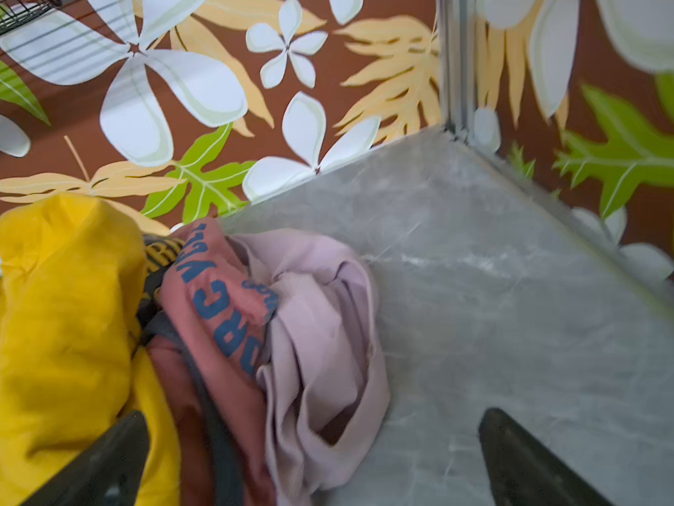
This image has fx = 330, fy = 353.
- L/R of the large yellow garment near (35, 368) w.r.t. gripper: left
- the cloth near (323, 380) fingertip range (cm): 11.2
- forward reach from the fingertips to the large yellow garment near (35, 368) (cm): 4.4
